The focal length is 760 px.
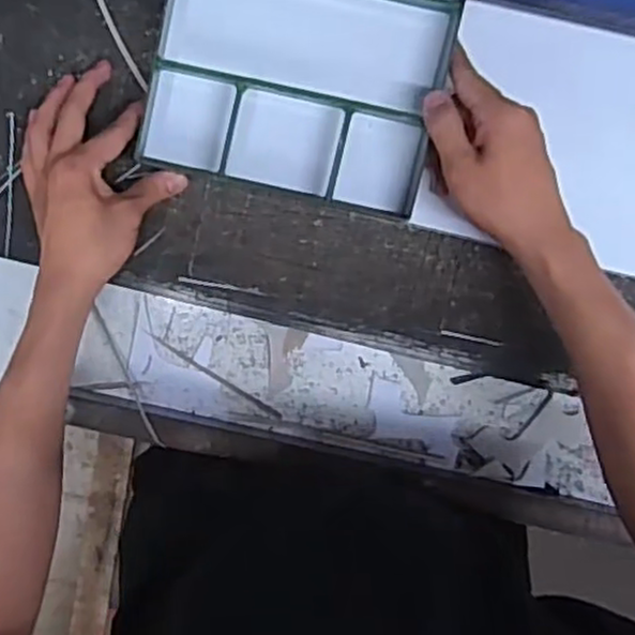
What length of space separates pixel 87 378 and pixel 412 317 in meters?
0.27

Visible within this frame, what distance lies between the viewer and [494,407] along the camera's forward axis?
0.64 m

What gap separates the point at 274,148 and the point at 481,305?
0.20m

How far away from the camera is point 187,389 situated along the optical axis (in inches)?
24.30

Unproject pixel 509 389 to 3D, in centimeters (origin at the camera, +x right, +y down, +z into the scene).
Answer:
(15.4, 5.9, 64.1)

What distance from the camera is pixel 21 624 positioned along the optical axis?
433 millimetres

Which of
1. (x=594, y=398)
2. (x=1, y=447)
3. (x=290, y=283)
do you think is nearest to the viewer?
(x=1, y=447)

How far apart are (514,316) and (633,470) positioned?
16.9 centimetres

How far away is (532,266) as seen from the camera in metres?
0.52

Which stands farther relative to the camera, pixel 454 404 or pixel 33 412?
pixel 454 404

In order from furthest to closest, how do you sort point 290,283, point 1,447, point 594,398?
point 290,283 > point 594,398 > point 1,447

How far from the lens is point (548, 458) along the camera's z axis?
65.5 centimetres

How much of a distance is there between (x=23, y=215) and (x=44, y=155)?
2.19 inches

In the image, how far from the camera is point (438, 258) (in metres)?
0.60

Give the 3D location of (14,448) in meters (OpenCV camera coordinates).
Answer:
(-0.188, 0.081, 0.456)

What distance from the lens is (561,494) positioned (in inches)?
25.89

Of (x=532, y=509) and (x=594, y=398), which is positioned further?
(x=532, y=509)

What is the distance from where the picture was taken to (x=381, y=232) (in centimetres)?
59.4

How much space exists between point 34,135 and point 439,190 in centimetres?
29.5

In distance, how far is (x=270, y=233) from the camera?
0.58 m

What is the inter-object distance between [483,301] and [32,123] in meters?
0.36

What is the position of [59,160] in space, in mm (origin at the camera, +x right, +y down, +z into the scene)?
(-181, -110, 522)

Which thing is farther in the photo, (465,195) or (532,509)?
(532,509)
